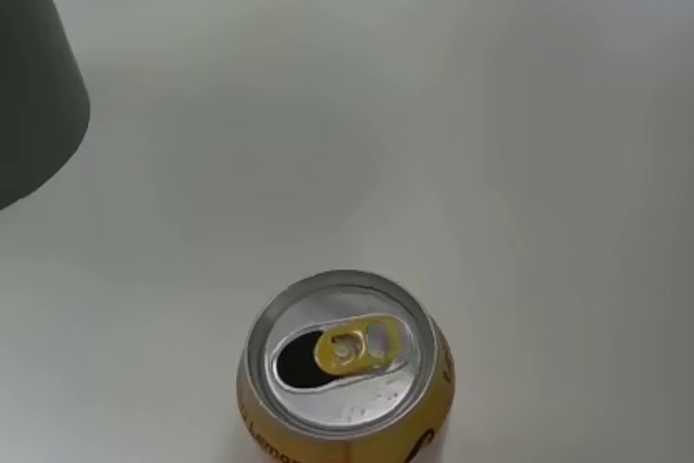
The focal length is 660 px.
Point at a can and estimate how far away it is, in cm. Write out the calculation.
Pixel: (351, 402)
Endpoints: (265, 455), (451, 359)
Size in the image = √((451 - 265)² + (455 - 359)²) = 209 px
Actual size ≈ 6.0 cm
Distance = focal length × actual size / size in the image = 660 × 6.0 / 209 = 18.9 cm
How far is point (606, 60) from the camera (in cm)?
44.7
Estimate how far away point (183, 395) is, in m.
0.315
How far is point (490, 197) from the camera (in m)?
0.381
